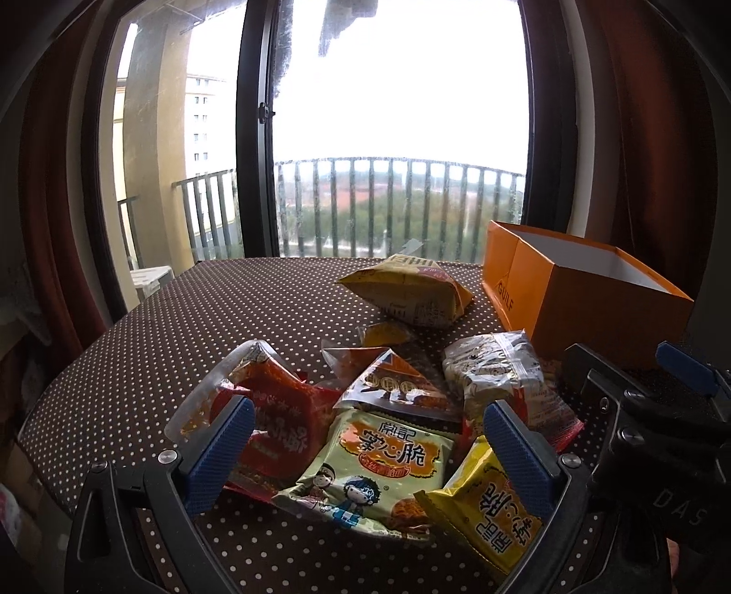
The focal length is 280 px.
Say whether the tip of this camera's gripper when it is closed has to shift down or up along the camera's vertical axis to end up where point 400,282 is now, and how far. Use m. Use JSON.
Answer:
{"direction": "up", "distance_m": 0.070}

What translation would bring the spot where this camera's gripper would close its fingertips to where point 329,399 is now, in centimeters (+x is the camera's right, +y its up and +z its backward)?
(-2.8, -2.4, -6.1)

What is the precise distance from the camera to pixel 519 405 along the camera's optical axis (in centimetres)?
17.0

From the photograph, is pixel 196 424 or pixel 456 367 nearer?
pixel 196 424

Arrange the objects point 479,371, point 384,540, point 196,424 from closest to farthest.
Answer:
point 384,540
point 196,424
point 479,371

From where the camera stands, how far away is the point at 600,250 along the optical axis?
376 mm

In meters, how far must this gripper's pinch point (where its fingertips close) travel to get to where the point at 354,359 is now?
0.10

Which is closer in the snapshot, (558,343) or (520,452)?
(520,452)

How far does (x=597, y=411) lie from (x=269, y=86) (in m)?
0.90

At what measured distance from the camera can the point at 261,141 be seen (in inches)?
22.18

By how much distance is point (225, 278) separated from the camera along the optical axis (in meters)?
0.47

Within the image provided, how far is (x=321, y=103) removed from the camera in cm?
55.0

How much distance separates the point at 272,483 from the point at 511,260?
34.8 cm

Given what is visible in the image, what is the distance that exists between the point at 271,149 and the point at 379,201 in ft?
1.05

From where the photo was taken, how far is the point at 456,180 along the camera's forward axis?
637mm

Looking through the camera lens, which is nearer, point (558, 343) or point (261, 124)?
point (558, 343)

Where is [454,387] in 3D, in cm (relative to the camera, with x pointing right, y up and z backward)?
(6.9, -5.8, -21.6)

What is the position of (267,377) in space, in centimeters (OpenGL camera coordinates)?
(-7.4, -4.4, -19.1)

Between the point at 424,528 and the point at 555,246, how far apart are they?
0.46 metres

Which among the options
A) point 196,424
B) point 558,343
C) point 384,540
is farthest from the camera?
point 558,343

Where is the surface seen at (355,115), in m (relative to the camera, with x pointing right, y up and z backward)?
(-0.034, 0.495, -0.567)

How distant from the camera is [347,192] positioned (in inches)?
26.51

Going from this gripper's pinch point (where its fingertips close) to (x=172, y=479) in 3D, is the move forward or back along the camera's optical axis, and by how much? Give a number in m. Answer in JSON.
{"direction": "back", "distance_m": 0.078}

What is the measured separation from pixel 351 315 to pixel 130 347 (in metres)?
0.31

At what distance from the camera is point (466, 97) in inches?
20.24

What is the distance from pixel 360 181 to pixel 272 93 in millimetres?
351

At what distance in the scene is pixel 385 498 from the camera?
0.435 ft
